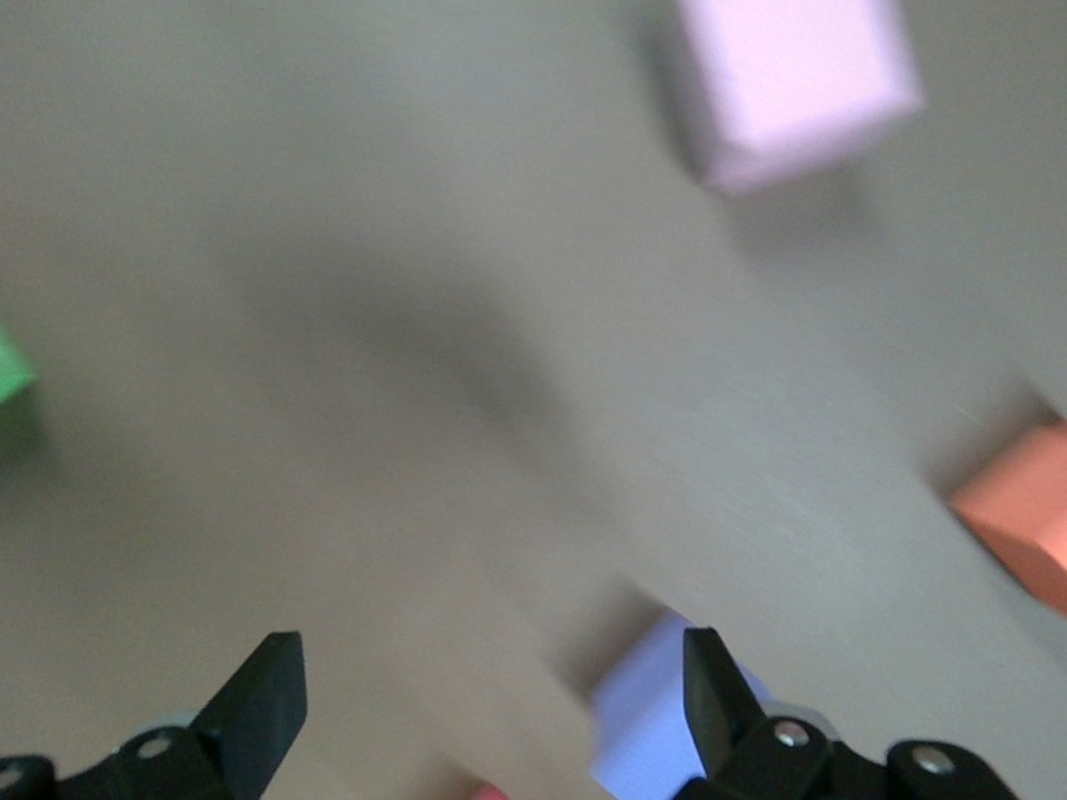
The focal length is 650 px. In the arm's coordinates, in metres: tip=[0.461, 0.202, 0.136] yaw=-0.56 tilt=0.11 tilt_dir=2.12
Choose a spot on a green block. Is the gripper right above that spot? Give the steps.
Green block: pixel (20, 425)
Spot straight below the gripper: (541, 509)
Error right in the image ≈ -0.262 m
Error up in the image ≈ 0.041 m
Image right, in the arm's axes = (cos(yaw), sin(yaw)) = (cos(-0.56), sin(-0.56)) = (0.847, -0.531)
Image up, in the arm's axes = (-sin(yaw), cos(yaw)) = (0.531, 0.847)
Move = error right · image right + error up · image up = -0.262 · (0.847, -0.531) + 0.041 · (0.531, 0.847) = (-0.200, 0.174) m
Target = tip + move = (0.461, 0.202) + (-0.200, 0.174) = (0.261, 0.376) m
Distance to move = √((-0.200)² + 0.174²) = 0.265 m
Lined up (within 0.02 m)? 0.265 ≥ 0.02, so no
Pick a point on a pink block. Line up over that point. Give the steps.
Pink block: pixel (794, 84)
Spot straight below the gripper: (541, 509)
Error right in the image ≈ 0.098 m
Error up in the image ≈ 0.166 m
Image right, in the arm's axes = (cos(yaw), sin(yaw)) = (cos(-0.56), sin(-0.56)) = (0.847, -0.531)
Image up, in the arm's axes = (-sin(yaw), cos(yaw)) = (0.531, 0.847)
Move = error right · image right + error up · image up = 0.098 · (0.847, -0.531) + 0.166 · (0.531, 0.847) = (0.171, 0.089) m
Target = tip + move = (0.461, 0.202) + (0.171, 0.089) = (0.632, 0.291) m
Distance to move = √(0.171² + 0.089²) = 0.193 m
Lined up before the move (within 0.02 m)? 0.193 ≥ 0.02, so no
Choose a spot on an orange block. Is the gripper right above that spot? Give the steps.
Orange block: pixel (1012, 507)
Spot straight below the gripper: (541, 509)
Error right in the image ≈ 0.197 m
Error up in the image ≈ 0.007 m
Image right, in the arm's axes = (cos(yaw), sin(yaw)) = (cos(-0.56), sin(-0.56)) = (0.847, -0.531)
Image up, in the arm's axes = (-sin(yaw), cos(yaw)) = (0.531, 0.847)
Move = error right · image right + error up · image up = 0.197 · (0.847, -0.531) + 0.007 · (0.531, 0.847) = (0.171, -0.099) m
Target = tip + move = (0.461, 0.202) + (0.171, -0.099) = (0.632, 0.103) m
Distance to move = √(0.171² + (-0.099)²) = 0.198 m
Lined up (within 0.02 m)? 0.198 ≥ 0.02, so no
